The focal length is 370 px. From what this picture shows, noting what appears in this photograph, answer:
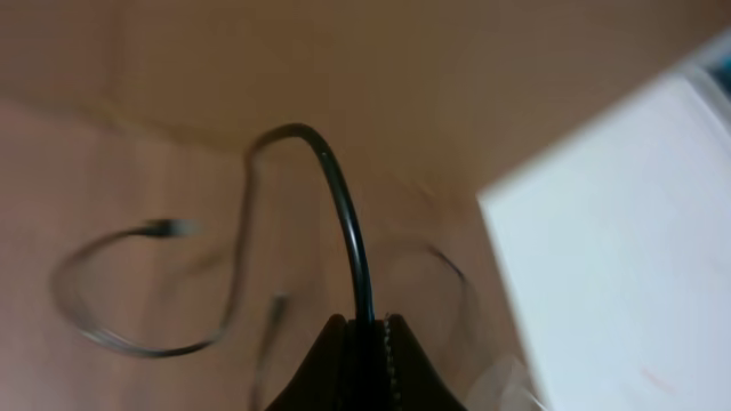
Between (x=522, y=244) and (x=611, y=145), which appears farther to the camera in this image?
(x=522, y=244)

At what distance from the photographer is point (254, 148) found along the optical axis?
51.4 centimetres

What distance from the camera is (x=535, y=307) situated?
613 millimetres

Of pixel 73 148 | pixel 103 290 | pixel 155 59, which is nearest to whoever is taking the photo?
pixel 103 290

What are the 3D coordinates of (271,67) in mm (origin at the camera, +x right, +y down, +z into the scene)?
(-105, -150, 402)

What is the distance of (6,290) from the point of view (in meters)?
0.32

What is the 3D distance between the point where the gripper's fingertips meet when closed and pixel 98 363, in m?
0.35

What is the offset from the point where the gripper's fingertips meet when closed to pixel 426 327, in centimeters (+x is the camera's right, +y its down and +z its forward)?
(8.4, 13.9, 43.4)

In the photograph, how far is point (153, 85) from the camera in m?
0.40

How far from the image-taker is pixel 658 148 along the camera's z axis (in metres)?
0.51

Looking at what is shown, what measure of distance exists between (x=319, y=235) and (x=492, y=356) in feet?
1.06

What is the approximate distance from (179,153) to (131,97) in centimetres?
8.1

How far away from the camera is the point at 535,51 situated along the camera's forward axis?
1.383ft

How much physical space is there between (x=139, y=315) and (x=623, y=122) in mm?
679

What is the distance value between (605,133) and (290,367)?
0.57 meters

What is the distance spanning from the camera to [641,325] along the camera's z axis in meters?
0.48

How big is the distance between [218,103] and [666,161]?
590 millimetres

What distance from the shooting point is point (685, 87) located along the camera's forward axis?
50.1 centimetres

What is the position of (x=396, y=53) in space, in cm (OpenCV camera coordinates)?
(3.1, -16.7, 40.4)

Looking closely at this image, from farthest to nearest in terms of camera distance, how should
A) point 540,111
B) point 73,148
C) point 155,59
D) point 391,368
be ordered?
point 540,111 → point 73,148 → point 155,59 → point 391,368

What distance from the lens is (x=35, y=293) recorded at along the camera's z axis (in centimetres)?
32.5

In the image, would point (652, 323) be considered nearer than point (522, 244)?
Yes

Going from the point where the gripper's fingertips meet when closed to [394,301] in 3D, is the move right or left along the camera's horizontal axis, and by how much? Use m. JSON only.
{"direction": "right", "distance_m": 0.038}

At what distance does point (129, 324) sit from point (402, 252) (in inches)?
14.20

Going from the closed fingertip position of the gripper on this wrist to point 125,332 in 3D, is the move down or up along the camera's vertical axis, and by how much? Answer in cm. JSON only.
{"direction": "down", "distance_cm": 8.6}

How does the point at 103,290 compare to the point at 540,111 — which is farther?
the point at 540,111

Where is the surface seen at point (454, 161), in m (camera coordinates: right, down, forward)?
(0.138, -0.071, 0.599)
